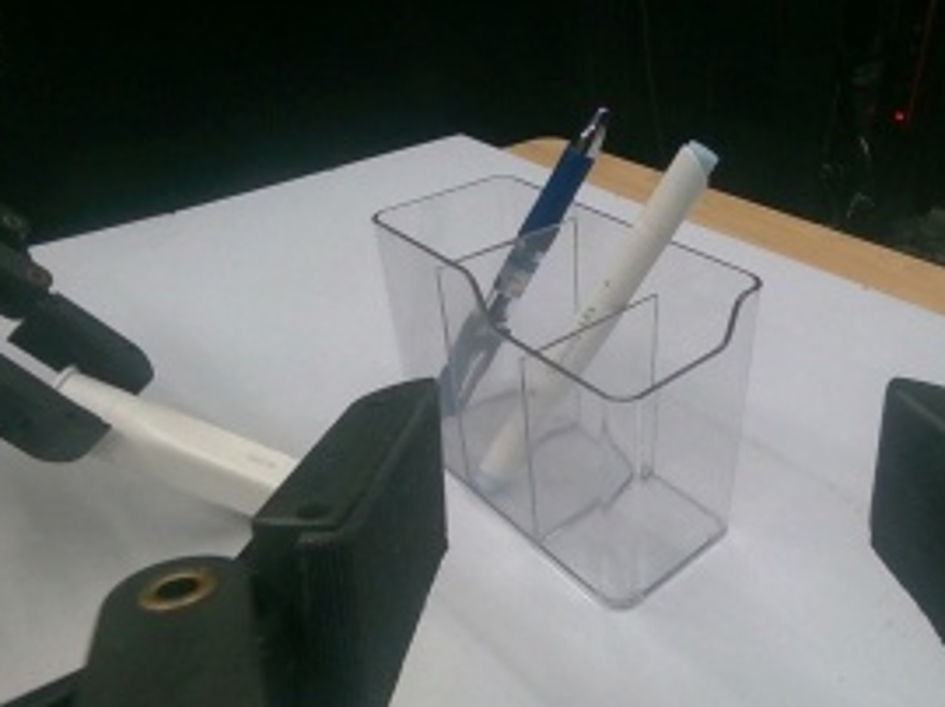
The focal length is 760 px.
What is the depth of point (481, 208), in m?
0.30
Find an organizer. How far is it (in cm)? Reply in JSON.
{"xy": [610, 484], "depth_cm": 21.9}
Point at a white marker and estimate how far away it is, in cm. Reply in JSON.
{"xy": [687, 180], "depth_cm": 23.1}
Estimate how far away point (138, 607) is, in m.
0.06
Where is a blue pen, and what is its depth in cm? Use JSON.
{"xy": [481, 334], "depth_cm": 23.9}
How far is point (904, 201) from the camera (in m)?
2.02
